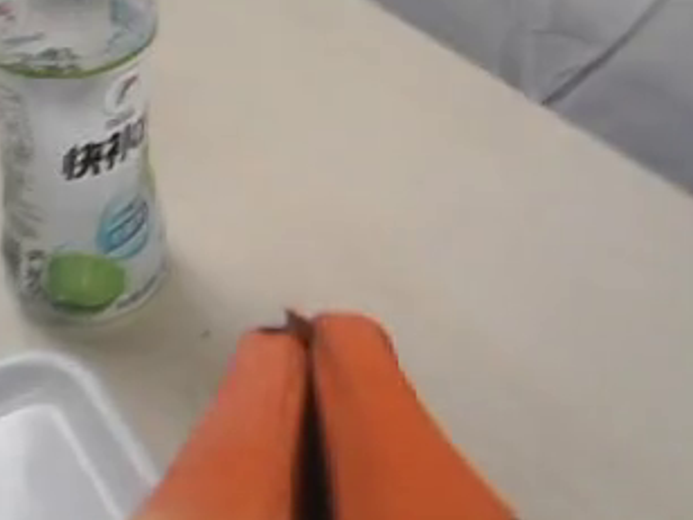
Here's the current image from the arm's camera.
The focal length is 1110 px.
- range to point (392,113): 0.596 meters
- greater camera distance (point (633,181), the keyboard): no keyboard visible
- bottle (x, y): (68,66)
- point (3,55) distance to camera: 0.354 meters
